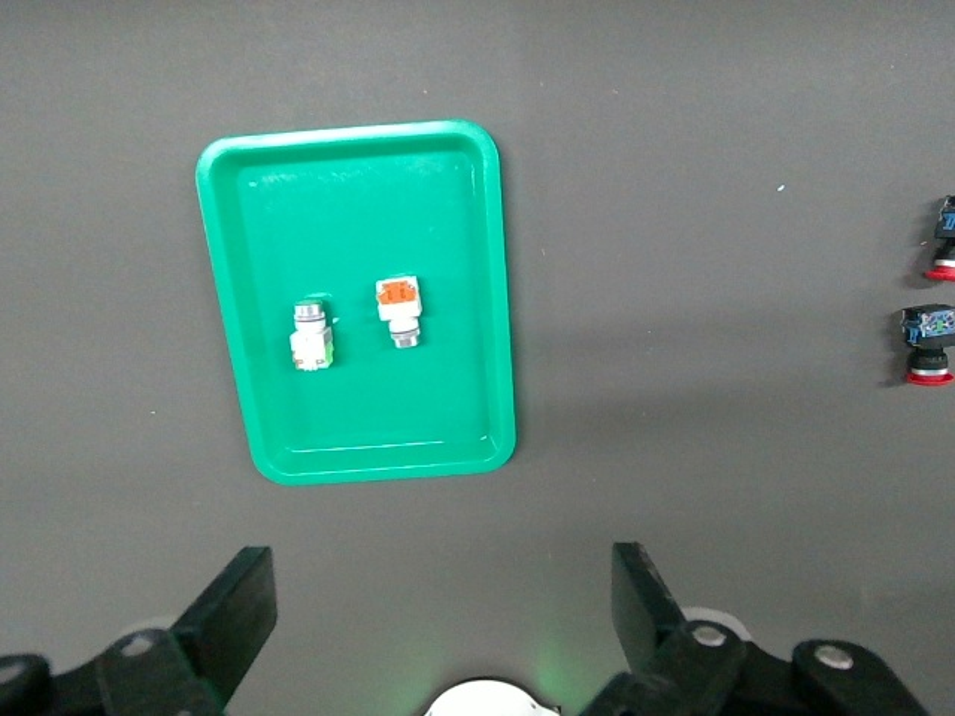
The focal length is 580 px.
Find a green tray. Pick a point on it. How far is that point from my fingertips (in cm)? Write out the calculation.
Where the fingertips would meet: at (445, 583), depth ~ 16.4 cm
Green tray: at (326, 212), depth ~ 53.3 cm
Forward = object depth - fingertip depth = 53.3 - 16.4 = 36.9 cm
Right of the fingertips ~ -13.4 cm
Down from the fingertips ~ -20.3 cm
Distance = sqrt(forward**2 + right**2 + down**2) = sqrt(36.9**2 + (-13.4)**2 + (-20.3)**2) = 44.2 cm
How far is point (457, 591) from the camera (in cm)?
65.3
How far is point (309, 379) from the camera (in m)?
0.579
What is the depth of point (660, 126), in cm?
51.5
